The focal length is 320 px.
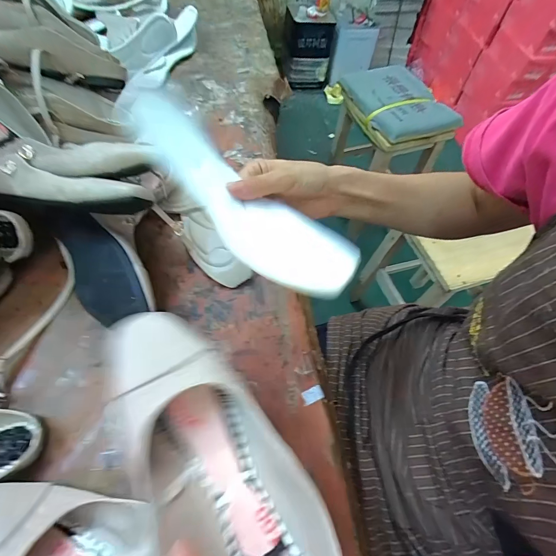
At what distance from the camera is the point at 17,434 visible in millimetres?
321

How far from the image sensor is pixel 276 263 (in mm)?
237

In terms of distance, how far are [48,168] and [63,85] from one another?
22.6 centimetres

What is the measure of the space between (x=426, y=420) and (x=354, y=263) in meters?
0.23

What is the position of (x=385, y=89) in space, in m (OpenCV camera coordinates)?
(0.340, -0.594, 0.995)

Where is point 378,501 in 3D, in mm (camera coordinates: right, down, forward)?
(117, 261, 369)

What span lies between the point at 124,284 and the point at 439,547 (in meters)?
0.44

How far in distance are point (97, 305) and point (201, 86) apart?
53.6 centimetres

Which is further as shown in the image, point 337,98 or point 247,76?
point 337,98

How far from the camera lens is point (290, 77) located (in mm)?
1829

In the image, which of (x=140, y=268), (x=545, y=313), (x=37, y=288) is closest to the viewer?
(x=545, y=313)

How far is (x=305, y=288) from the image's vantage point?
223mm

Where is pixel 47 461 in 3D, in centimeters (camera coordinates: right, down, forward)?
(-23.6, 18.8, 32.3)

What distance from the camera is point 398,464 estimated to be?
373mm

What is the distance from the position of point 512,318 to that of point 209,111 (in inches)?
24.74

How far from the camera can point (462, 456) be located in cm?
29.7

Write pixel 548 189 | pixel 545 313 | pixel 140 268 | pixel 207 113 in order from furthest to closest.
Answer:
1. pixel 207 113
2. pixel 140 268
3. pixel 548 189
4. pixel 545 313

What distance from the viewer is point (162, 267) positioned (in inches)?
17.55

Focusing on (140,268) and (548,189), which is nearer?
(548,189)

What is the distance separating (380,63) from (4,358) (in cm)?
224.6

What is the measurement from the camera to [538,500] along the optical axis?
0.21 metres

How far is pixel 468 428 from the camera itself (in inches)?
11.14

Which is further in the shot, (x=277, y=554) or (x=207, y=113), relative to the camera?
(x=207, y=113)
